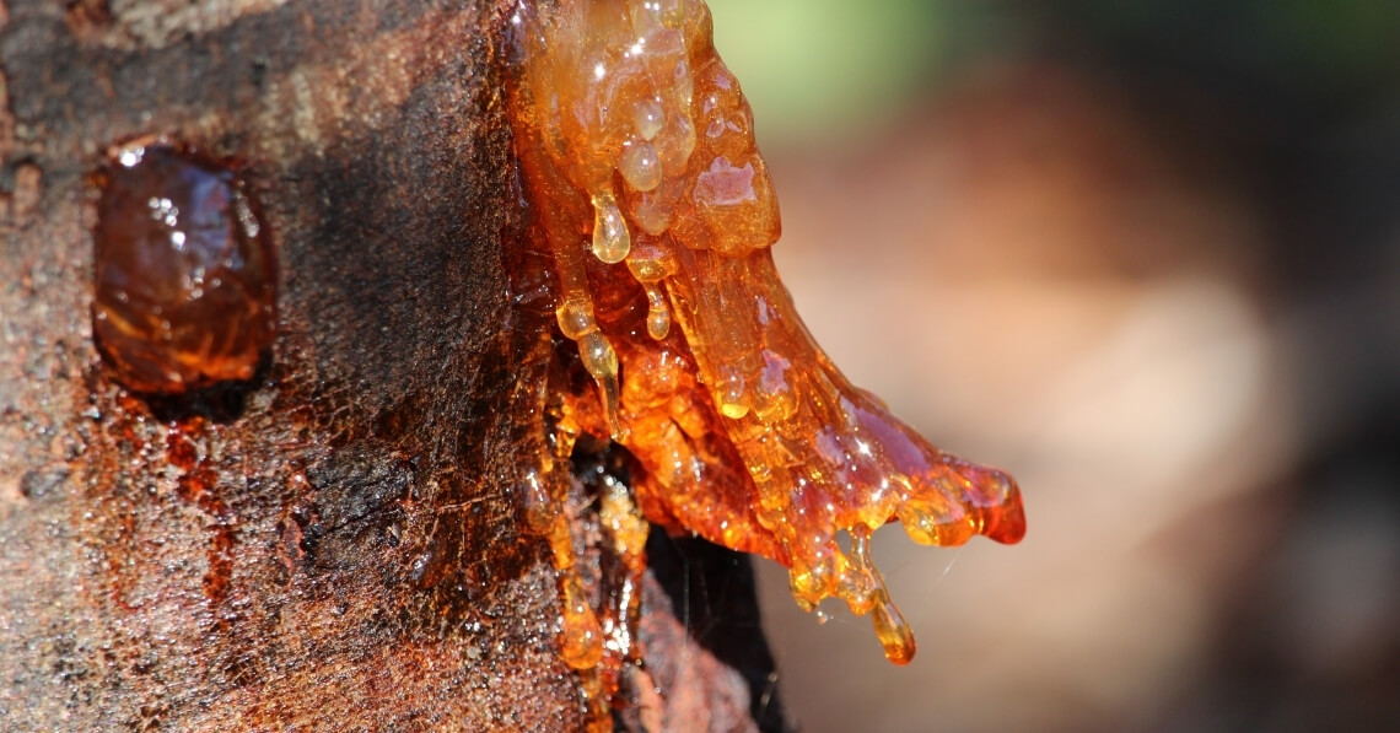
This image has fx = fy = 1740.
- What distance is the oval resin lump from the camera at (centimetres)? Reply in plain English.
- Somewhere near 12.2 centimetres.
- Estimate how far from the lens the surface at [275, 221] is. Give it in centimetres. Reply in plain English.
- 12.6 centimetres, roughly.
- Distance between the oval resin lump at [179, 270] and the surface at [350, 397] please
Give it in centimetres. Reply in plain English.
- Close to 1.9 centimetres.
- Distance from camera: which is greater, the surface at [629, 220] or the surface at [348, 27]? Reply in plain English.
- The surface at [629, 220] sits farther back.
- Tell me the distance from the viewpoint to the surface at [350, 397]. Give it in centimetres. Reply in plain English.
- Around 13.5 centimetres.
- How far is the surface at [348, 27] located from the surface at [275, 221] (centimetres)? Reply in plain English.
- About 1.5 centimetres, straight-line.
